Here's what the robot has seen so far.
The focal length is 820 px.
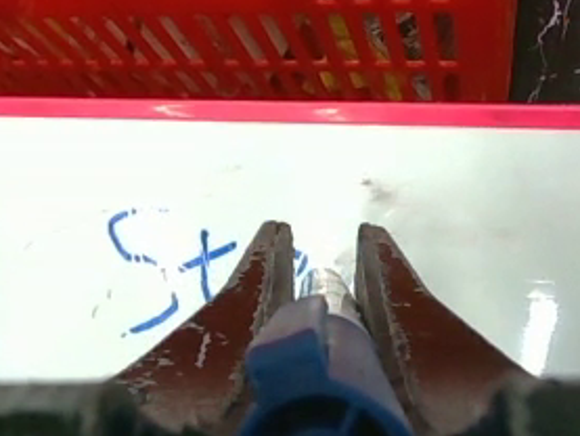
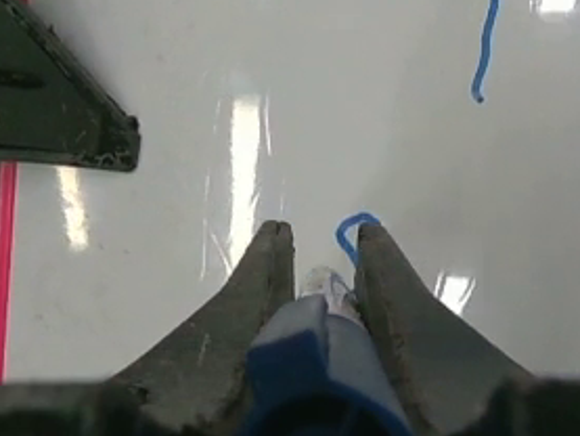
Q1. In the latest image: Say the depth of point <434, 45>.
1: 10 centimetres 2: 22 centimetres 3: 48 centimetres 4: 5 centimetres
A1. 2

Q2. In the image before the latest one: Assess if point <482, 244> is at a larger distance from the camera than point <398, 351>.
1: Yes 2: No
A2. 1

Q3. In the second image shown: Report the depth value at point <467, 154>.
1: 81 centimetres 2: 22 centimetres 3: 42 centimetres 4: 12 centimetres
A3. 2

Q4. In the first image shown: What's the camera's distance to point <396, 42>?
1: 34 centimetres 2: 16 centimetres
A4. 1

